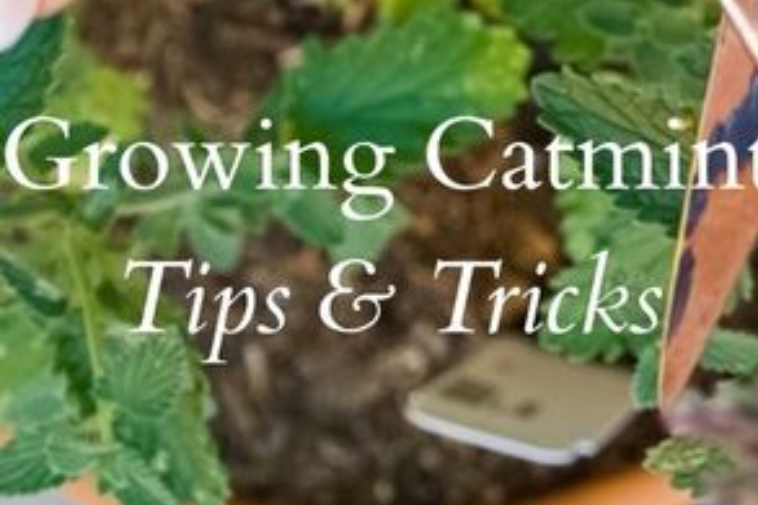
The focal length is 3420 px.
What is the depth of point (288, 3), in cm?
61.7
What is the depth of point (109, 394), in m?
0.447
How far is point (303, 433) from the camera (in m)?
0.613
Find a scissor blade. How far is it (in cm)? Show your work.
Position in the image: (723, 205)
Endpoints: (668, 402), (733, 29)
Size in the image = √((733 − 668)² + (402 − 29)²) = 379 px
True size ≈ 4.4 cm
Distance from the camera = focal length × true size ÷ size in the image = 3420 × 4.4 ÷ 379 = 39.7 cm
